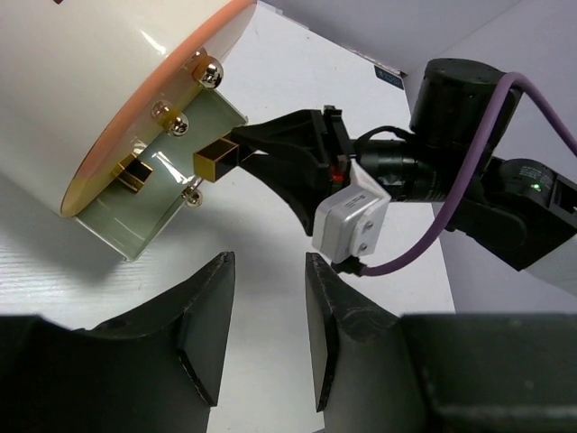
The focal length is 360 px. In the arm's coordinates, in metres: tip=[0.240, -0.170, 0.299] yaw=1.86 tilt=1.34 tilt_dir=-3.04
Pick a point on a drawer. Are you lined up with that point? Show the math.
Drawer: pixel (153, 212)
Going straight down, the gripper lands at: (104, 318)
Gap right in the picture ≈ 0.010 m
Gap up in the picture ≈ 0.093 m
Picture right, in the arm's axes = (cos(yaw), sin(yaw)) = (cos(1.86), sin(1.86)) = (-0.285, 0.958)
Picture up, in the arm's axes = (-sin(yaw), cos(yaw)) = (-0.958, -0.285)
Move = gap right × picture right + gap up × picture up = 0.010 × (-0.285, 0.958) + 0.093 × (-0.958, -0.285) = (-0.092, -0.017) m
Target = tip + move = (0.240, -0.170) + (-0.092, -0.017) = (0.148, -0.187) m
Distance to move = √((-0.092)² + (-0.017)²) = 0.094 m
Lined up (within 0.02 m)? 0.094 ≥ 0.02, so no
